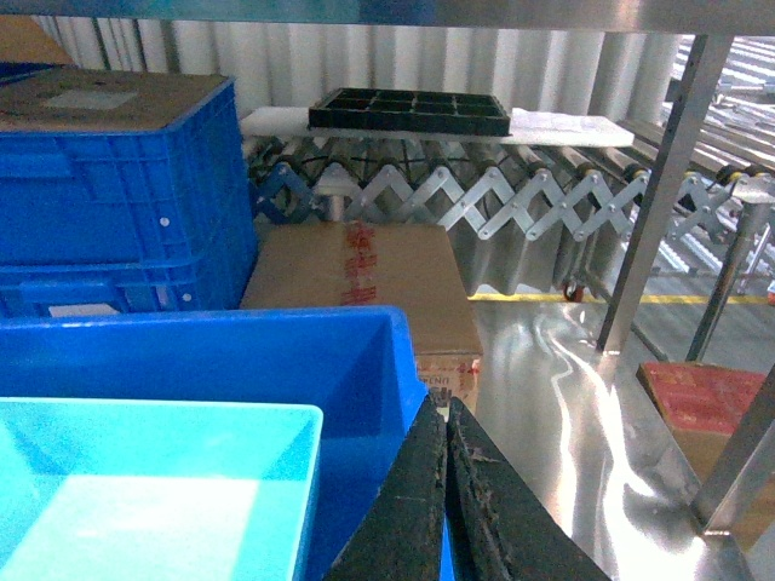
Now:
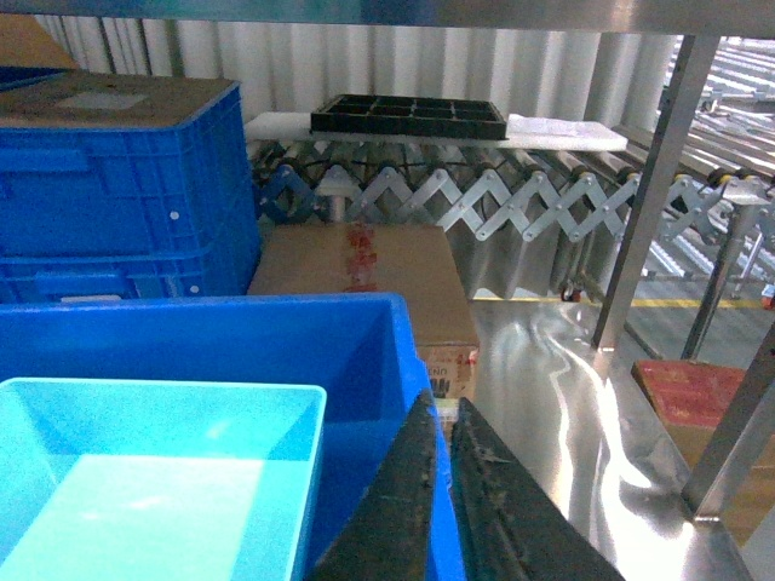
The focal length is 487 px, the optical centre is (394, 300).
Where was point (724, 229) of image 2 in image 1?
[734, 227]
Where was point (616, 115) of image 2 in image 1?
[622, 109]
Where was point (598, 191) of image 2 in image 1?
[604, 189]
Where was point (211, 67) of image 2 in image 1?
[207, 61]
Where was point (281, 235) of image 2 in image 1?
[279, 236]
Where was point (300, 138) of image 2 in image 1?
[298, 134]
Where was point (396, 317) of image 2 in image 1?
[396, 334]
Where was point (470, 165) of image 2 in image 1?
[472, 161]
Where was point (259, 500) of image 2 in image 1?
[253, 524]
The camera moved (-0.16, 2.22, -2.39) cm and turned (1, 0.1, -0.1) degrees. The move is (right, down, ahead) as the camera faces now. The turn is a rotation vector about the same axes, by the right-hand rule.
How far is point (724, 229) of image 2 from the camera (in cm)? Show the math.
Same point in image 1: (734, 227)
Lens distortion: small
Corrected for the turn = (734, 227) rotated by (-1, -0.1, 0.1) degrees = (732, 236)
Shift in x = 732 - 724 = 8 px, too small to triangulate
Estimated depth: about 115.5 cm
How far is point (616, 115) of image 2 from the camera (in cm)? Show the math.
Same point in image 1: (622, 109)
Lens distortion: small
Corrected for the turn = (622, 109) rotated by (-1, -0.1, 0.1) degrees = (620, 119)
Shift in x = 620 - 616 = 4 px, too small to triangulate
Estimated depth: about 163.3 cm
